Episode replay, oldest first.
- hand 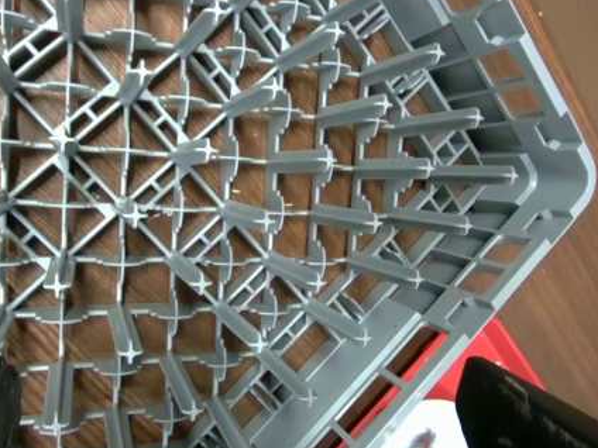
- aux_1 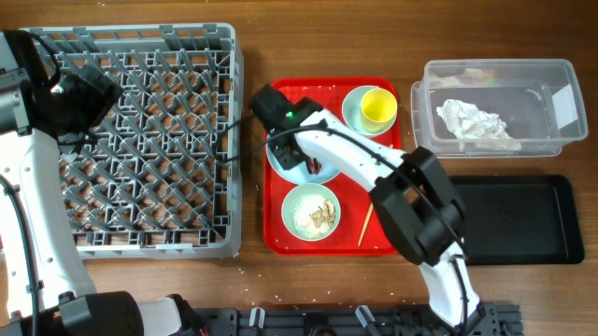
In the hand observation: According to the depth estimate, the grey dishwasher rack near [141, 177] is 0.31 m from the camera.
